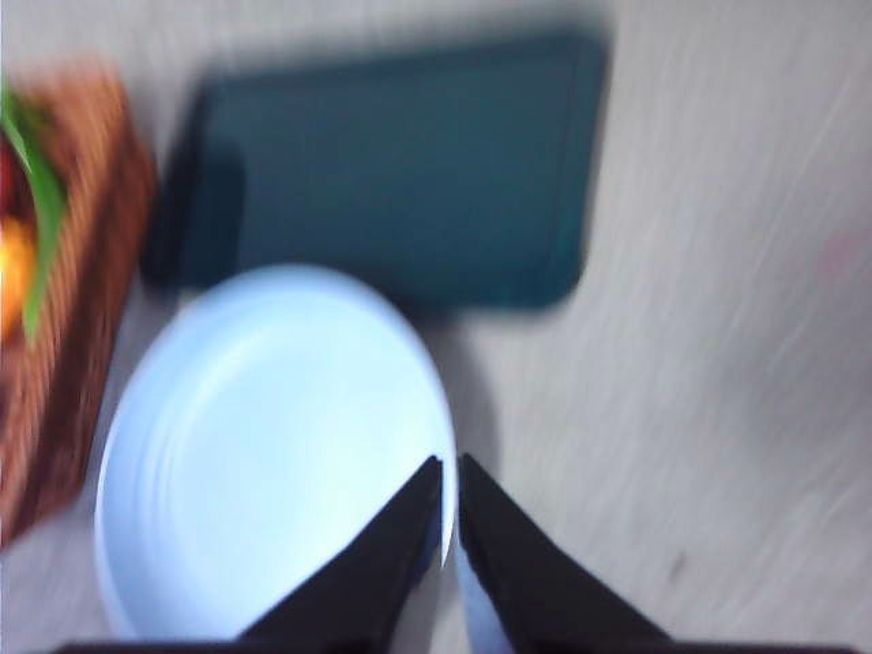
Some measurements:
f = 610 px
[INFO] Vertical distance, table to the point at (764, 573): 0.0 cm
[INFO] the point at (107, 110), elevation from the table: 5.8 cm
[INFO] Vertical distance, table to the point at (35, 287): 4.2 cm
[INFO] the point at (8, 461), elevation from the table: 5.1 cm
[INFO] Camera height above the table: 25.2 cm
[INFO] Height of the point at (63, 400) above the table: 3.2 cm
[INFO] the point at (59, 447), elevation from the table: 2.5 cm
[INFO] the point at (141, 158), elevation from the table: 2.2 cm
